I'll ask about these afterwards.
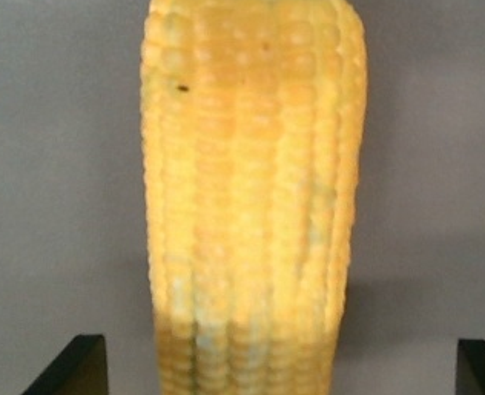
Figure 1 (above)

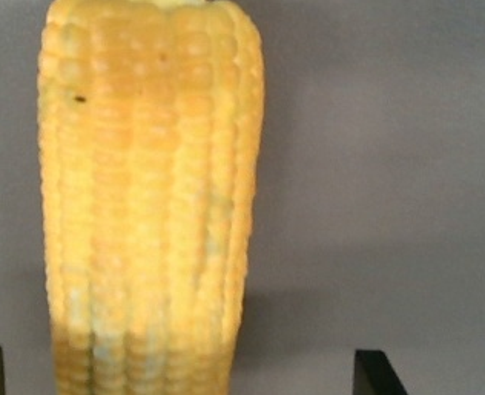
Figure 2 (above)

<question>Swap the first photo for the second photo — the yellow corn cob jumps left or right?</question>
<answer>Left</answer>
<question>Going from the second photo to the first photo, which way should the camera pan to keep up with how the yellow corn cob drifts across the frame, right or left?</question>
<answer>Right</answer>
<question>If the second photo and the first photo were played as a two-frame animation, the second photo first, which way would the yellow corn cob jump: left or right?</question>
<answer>Right</answer>
